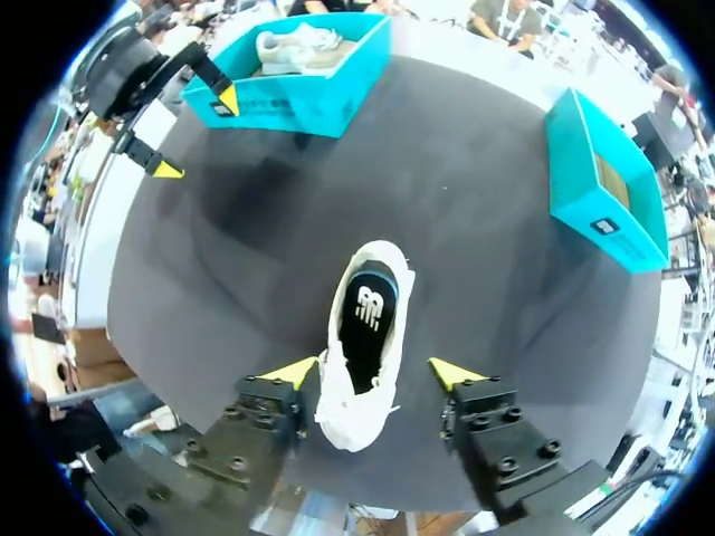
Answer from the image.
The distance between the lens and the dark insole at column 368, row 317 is 10.7 inches.
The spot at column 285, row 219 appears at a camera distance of 13.8 inches.
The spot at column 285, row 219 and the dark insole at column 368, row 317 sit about 8.2 inches from each other.
